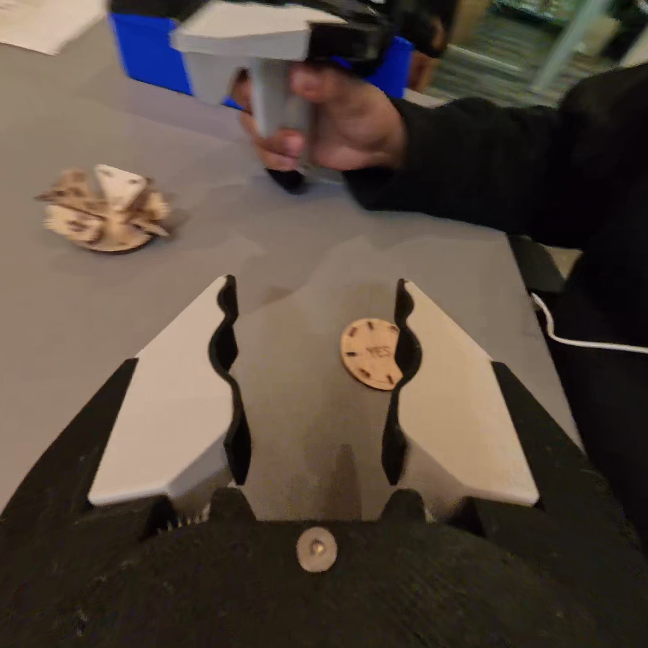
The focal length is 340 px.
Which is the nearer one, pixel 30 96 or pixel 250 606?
pixel 250 606

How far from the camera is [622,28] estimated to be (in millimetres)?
3497

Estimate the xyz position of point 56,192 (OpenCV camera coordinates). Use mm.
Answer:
(-160, -79, 203)

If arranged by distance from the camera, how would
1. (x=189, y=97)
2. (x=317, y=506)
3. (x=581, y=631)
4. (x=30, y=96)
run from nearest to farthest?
1. (x=581, y=631)
2. (x=317, y=506)
3. (x=30, y=96)
4. (x=189, y=97)

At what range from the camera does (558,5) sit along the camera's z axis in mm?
3991

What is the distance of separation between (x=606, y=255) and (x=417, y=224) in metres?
0.145

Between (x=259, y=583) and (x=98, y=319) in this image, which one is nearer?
(x=259, y=583)

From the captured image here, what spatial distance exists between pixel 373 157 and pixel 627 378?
24.6cm

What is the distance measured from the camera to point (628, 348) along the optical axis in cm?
21.5

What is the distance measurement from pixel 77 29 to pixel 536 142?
0.505m

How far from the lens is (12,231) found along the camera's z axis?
214mm

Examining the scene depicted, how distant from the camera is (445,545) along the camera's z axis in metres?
0.052

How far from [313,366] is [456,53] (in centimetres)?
426.9

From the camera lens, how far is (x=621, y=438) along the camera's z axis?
206mm

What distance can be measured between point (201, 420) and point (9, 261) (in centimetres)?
21.1

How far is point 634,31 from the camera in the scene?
11.311ft

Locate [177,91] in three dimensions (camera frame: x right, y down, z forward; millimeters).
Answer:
(-154, -245, 355)

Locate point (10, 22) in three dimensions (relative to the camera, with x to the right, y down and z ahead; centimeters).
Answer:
(-33.1, -31.8, 35.3)

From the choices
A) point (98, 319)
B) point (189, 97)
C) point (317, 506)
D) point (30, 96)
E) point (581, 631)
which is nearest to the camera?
point (581, 631)

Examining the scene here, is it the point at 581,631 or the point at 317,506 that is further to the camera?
the point at 317,506

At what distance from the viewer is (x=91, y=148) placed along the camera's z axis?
10.82 inches

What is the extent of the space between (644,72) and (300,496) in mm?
395

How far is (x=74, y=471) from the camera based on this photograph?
65mm
